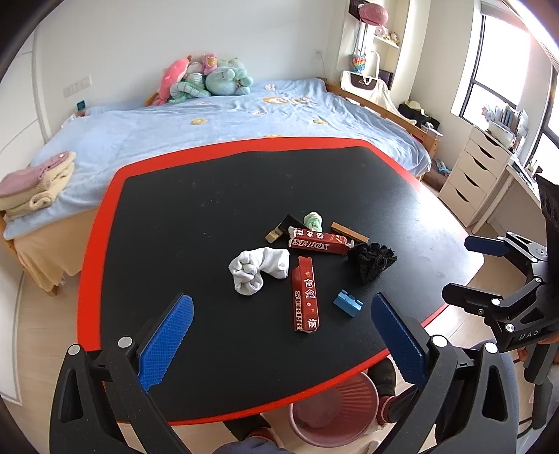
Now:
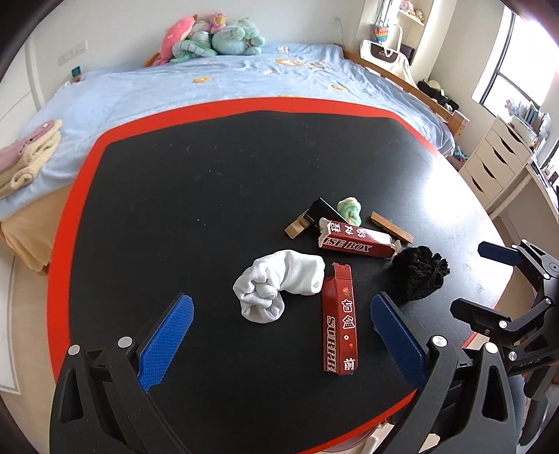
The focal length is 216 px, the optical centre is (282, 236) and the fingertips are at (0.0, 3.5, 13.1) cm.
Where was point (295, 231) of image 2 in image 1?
[272, 238]
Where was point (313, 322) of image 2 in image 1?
[285, 296]
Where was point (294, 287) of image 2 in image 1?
[268, 268]
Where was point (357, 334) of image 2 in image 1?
[317, 302]
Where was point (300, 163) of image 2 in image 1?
[278, 191]
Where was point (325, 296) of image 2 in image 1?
[293, 278]
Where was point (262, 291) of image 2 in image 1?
[247, 268]
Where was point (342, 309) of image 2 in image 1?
[305, 285]
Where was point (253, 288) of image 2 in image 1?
[241, 267]
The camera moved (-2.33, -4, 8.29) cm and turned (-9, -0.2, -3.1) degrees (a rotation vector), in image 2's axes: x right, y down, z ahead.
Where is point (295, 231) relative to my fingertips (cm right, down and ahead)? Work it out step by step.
Same point in image 1: (272, 238)
Lens distortion: small
With the camera's turn undone = (272, 238) rotated by (9, 0.2, 3.1) degrees = (273, 203)
Disparity in y = 203 - 231 = -28 px
Pixels from centre = 203 - 236 = -33 px
Depth = (focal length * move down - pixels from centre * move ahead) / disparity = (216 * (-4) - (-33) * 8.29) / (-28) = (-864 - (-273.57)) / (-28) = -590.43 / (-28) = 21.1 cm
Right of the camera = (x - centre x) * depth / focal length = (295 - 282) * 21.1 / 216 = 1.3 cm
Down from the camera = (y - centre y) * depth / focal length = (231 - 236) * 21.1 / 216 = -0.5 cm
From the fingertips = (right, down, depth) - fingertips = (1.3, -0.5, 21.1) - (0.0, 3.5, 13.1) = (1.3, -4.0, 8.0) cm
If I closed now, would that point be between the fingertips? no
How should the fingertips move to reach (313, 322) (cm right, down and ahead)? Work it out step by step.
Same point in image 1: (285, 296)
Lens distortion: small
With the camera's turn undone = (285, 296) rotated by (9, 0.2, 3.1) degrees = (283, 261)
Disparity in y = 261 - 322 = -61 px
Pixels from centre = 261 - 236 = 25 px
Depth = (focal length * move down - pixels from centre * move ahead) / disparity = (216 * (-4) - 25 * 8.29) / (-61) = (-864 - 207.25) / (-61) = -1071.25 / (-61) = 17.6 cm
Right of the camera ≈ 2.7 cm
Down from the camera ≈ 7.4 cm
From the fingertips = (right, down, depth) - fingertips = (2.7, 7.4, 17.6) - (0.0, 3.5, 13.1) = (2.7, 3.9, 4.5) cm
If I closed now, would that point be between the fingertips? no
